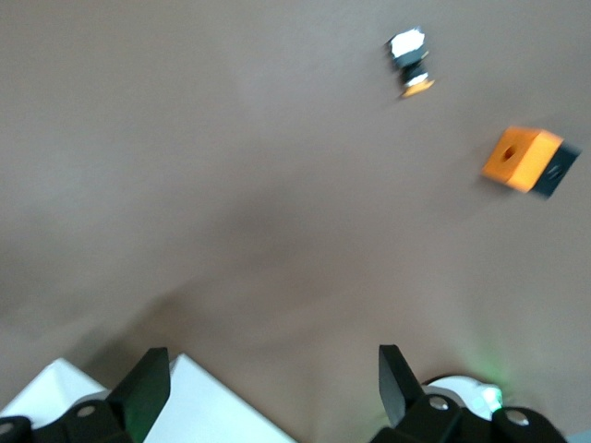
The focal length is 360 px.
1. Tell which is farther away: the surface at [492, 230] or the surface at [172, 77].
The surface at [492, 230].
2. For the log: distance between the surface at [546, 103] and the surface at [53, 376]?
0.783 metres.
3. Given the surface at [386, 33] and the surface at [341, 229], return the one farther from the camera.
The surface at [341, 229].
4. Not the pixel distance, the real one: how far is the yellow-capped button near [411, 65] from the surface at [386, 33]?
0.056 metres.
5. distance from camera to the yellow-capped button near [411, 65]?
0.465 metres.
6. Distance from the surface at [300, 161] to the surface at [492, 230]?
0.327 metres.
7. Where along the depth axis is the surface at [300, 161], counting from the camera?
0.529 metres.
